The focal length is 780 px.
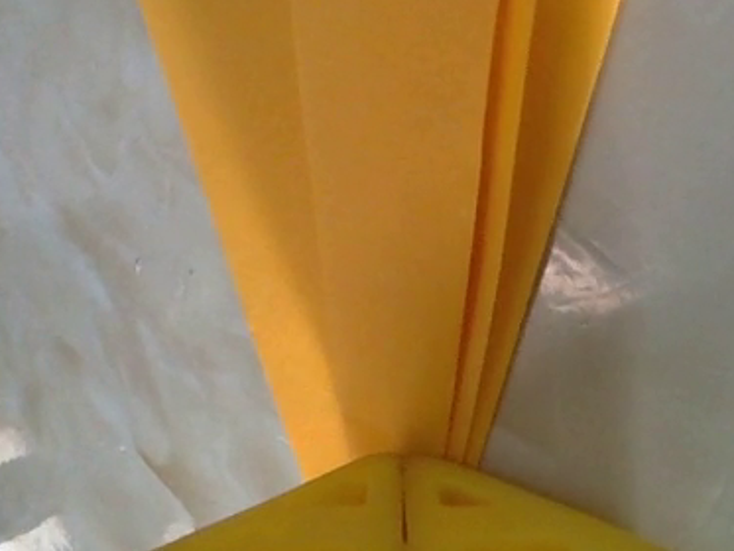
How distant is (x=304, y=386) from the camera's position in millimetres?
107

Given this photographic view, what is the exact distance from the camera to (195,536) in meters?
0.07

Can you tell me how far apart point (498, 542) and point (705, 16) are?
4.9 centimetres

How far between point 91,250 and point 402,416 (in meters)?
0.08

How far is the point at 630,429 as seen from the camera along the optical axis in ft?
0.24

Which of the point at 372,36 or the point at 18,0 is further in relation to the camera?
the point at 18,0

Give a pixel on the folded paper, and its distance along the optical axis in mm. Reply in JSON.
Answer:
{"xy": [382, 20], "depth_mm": 82}

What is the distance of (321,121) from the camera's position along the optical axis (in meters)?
0.09

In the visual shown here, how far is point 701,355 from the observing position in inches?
2.66

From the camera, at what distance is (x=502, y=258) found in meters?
0.08

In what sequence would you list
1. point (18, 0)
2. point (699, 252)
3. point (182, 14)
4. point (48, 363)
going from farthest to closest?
point (48, 363)
point (18, 0)
point (182, 14)
point (699, 252)

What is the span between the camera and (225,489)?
131mm

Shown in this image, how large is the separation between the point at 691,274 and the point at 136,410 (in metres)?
0.11

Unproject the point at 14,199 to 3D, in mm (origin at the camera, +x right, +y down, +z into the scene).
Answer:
(-76, -17, 168)

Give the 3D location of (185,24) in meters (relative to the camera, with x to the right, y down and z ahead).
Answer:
(-0.025, -0.035, 0.107)

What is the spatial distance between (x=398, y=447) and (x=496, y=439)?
14mm

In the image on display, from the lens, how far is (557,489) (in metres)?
0.08

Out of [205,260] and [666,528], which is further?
[205,260]
